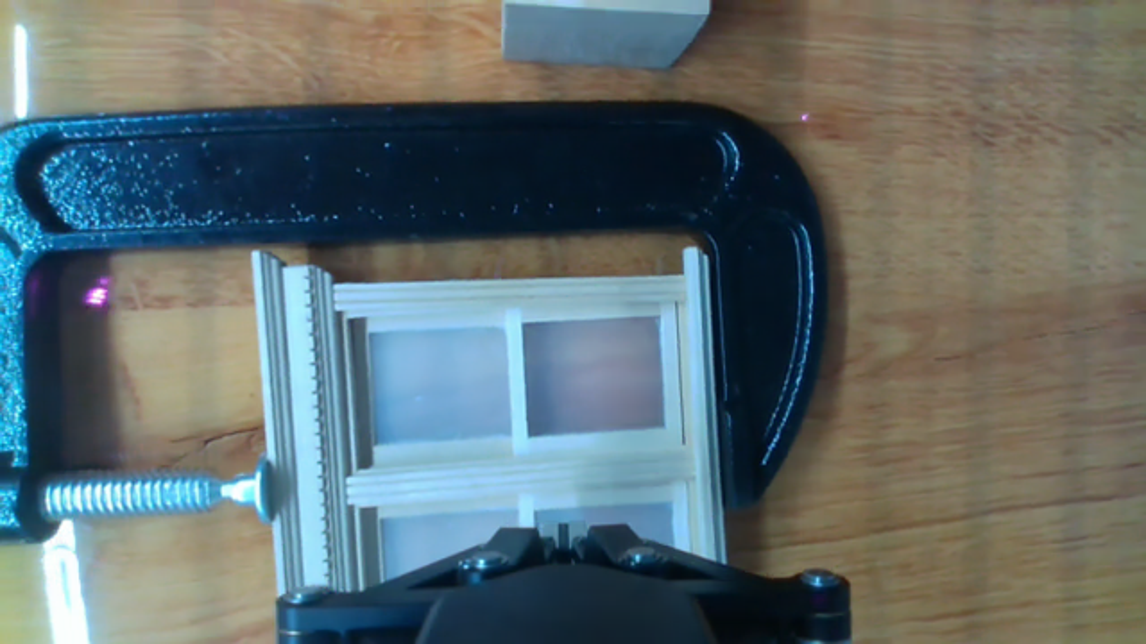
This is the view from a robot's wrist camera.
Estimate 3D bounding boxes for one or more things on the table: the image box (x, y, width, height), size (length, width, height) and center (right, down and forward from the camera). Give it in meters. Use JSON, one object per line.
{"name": "white miniature window frame", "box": [252, 249, 473, 343], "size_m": [0.145, 0.108, 0.024], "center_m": [-0.026, 0.030, 0.277]}

